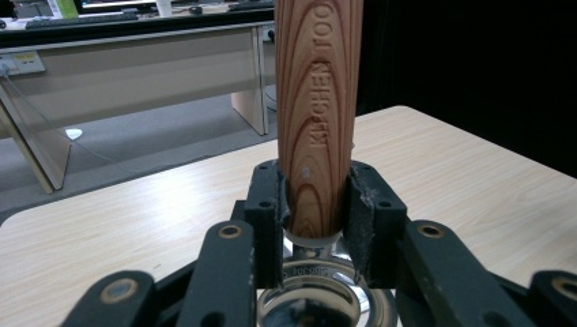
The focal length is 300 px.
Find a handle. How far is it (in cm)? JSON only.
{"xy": [317, 116], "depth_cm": 8.8}
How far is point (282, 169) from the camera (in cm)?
9.8
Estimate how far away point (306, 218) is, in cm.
9.8
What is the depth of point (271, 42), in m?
1.680
